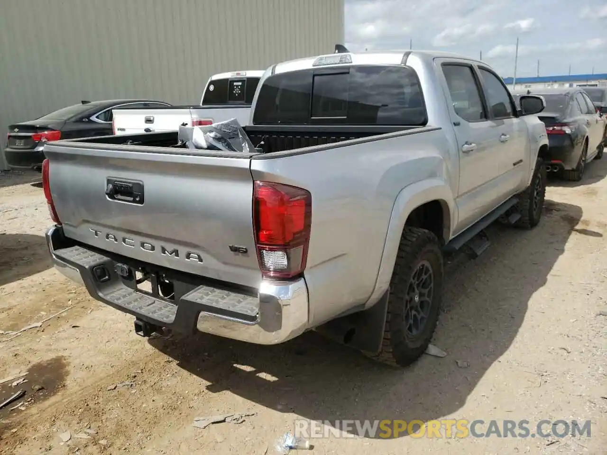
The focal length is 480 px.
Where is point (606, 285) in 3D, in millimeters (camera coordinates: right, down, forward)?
(2725, 522, 4355)

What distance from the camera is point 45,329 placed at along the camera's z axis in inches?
148

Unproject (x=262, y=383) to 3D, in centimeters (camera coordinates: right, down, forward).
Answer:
(-26, 98, 306)

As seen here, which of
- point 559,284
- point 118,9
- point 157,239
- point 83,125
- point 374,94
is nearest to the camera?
point 157,239

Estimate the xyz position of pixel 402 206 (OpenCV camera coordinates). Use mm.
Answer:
(562, -120, 2754)

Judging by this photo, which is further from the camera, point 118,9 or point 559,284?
point 118,9

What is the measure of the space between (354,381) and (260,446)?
80 centimetres

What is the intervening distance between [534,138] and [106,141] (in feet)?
14.6

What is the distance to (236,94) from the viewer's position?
932 cm

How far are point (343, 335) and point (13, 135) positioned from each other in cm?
879

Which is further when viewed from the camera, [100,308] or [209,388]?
[100,308]

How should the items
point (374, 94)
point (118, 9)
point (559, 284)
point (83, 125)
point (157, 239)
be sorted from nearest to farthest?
point (157, 239) < point (374, 94) < point (559, 284) < point (83, 125) < point (118, 9)

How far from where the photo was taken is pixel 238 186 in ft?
7.09

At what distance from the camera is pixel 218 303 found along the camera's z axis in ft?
7.56

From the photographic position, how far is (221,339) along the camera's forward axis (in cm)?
358

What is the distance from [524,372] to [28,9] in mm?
12790

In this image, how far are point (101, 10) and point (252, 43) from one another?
529cm

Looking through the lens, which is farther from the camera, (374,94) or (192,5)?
(192,5)

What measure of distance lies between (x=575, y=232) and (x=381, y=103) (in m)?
3.73

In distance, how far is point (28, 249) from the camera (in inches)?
223

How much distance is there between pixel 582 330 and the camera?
3561mm

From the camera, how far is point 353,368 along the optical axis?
320cm

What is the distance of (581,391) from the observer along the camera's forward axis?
2.86 metres
